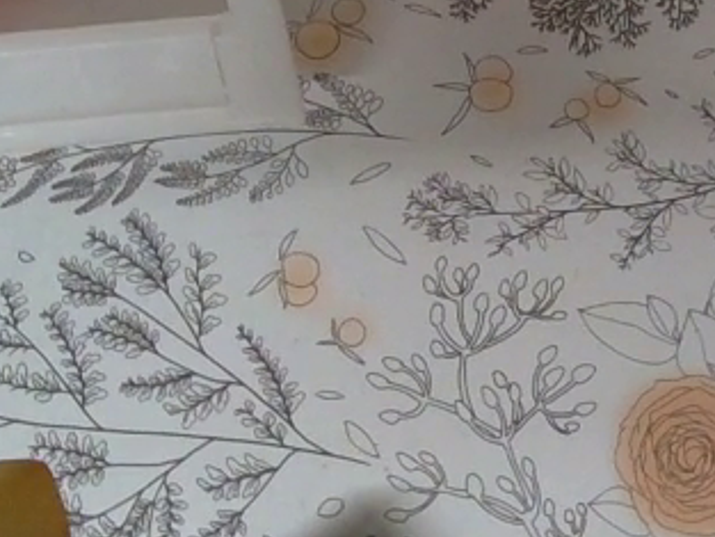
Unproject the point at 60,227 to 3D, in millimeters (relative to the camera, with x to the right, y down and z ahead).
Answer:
(-74, -11, 239)

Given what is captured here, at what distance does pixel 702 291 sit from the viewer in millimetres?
217

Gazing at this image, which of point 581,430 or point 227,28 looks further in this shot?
point 581,430

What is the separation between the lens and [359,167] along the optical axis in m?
0.23

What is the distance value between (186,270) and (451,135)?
7.5 centimetres

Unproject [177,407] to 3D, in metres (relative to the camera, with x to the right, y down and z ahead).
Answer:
(-0.043, 0.033, 0.232)

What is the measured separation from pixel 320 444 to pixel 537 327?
6.0 centimetres

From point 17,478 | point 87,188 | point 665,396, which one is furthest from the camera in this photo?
point 87,188

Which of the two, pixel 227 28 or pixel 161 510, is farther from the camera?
pixel 161 510

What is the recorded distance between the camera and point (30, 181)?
0.24m

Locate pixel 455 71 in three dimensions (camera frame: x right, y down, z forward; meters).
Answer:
(0.026, -0.051, 0.229)

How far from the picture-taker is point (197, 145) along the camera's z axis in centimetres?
23.6

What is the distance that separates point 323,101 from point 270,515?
10.2 centimetres

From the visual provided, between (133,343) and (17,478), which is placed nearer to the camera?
(17,478)

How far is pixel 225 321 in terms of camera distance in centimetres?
23.2

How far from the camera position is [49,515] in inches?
4.00

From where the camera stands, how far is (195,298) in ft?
0.77

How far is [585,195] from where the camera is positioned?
223mm

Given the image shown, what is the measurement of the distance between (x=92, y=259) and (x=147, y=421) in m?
0.04

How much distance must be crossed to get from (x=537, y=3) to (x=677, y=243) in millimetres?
73

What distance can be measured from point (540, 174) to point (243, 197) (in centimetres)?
7.6

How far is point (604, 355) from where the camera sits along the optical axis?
0.22 metres

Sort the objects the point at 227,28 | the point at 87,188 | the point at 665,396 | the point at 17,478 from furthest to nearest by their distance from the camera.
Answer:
the point at 87,188
the point at 665,396
the point at 227,28
the point at 17,478
